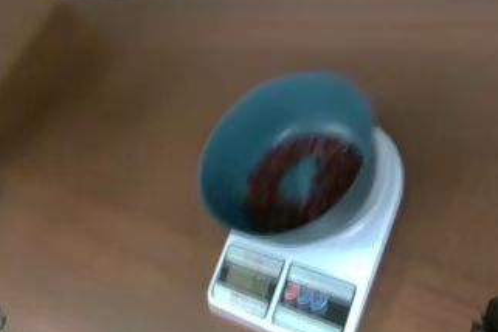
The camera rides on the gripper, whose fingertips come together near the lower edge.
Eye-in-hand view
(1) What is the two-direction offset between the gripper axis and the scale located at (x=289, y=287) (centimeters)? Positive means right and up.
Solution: 4.0, -24.5
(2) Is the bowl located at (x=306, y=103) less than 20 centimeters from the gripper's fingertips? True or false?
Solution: False
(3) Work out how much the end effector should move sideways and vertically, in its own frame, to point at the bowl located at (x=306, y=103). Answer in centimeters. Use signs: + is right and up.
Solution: 6.0, -10.6
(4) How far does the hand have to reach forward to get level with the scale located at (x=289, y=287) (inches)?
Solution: 11.3
